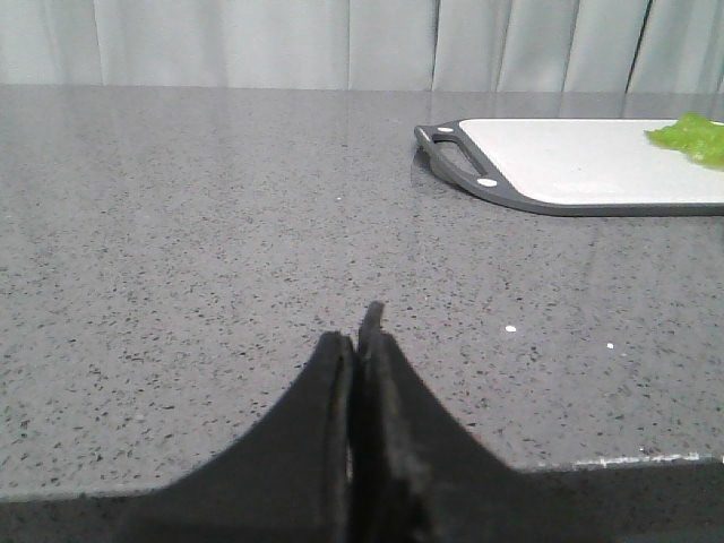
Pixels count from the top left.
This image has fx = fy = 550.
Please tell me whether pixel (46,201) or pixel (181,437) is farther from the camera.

Pixel (46,201).

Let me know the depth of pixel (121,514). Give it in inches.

Approximately 6.9 inches.

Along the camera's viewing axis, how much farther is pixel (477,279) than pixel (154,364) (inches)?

Approximately 2.7 inches.

